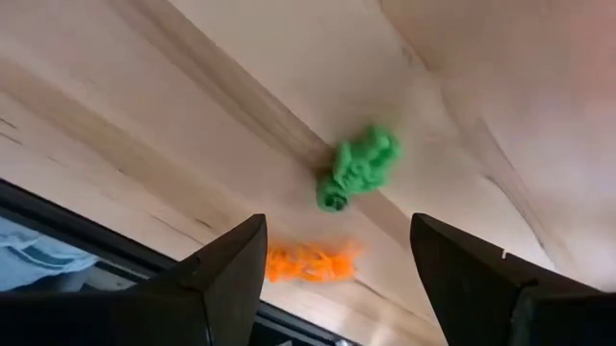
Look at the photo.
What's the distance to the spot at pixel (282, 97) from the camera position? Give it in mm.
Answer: 96 mm.
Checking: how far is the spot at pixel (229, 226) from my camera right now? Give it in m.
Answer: 0.134 m.
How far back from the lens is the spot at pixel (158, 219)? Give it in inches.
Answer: 5.1 in.
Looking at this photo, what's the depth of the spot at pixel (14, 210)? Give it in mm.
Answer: 121 mm.
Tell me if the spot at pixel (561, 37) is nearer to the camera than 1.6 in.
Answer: No.
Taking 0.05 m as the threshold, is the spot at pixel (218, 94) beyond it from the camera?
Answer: Yes.
